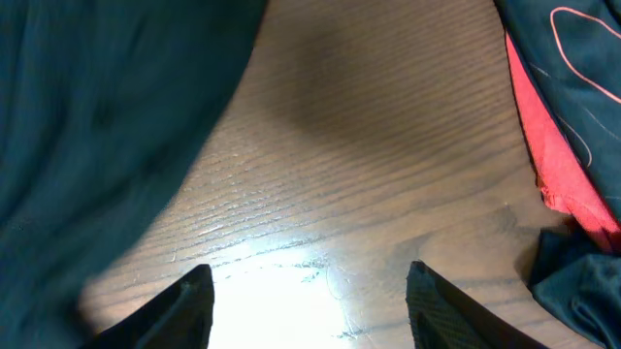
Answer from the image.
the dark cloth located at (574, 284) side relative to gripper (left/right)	right
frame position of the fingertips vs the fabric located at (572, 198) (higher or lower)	lower
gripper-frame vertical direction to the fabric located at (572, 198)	down
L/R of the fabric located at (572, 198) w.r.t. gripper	right
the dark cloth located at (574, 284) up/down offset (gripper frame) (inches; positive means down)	2.9
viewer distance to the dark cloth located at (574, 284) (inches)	7.7
